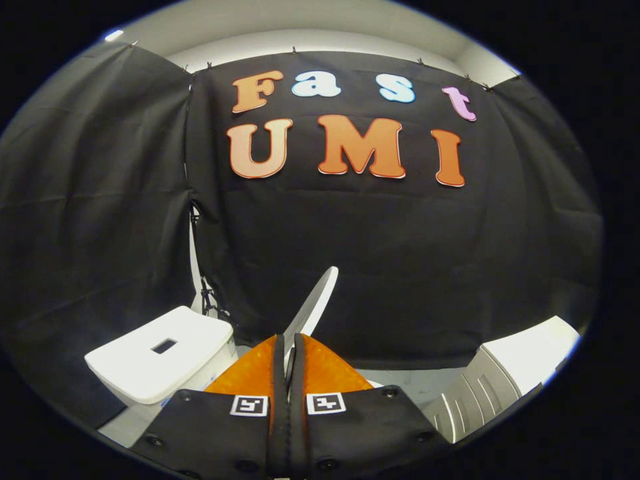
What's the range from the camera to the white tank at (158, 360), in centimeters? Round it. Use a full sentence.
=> From the lens, the white tank at (158, 360) is about 27 centimeters away.
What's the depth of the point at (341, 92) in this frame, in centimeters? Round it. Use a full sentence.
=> Looking through the camera, the point at (341, 92) is about 87 centimeters away.
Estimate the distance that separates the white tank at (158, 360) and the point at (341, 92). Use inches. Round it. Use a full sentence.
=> The white tank at (158, 360) and the point at (341, 92) sit about 53 inches from each other.
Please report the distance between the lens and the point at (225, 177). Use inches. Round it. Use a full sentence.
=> Along the camera's viewing axis, the point at (225, 177) is 42 inches out.
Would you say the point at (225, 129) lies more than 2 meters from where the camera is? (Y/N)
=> N.
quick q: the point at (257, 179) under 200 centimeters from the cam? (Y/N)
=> Y.
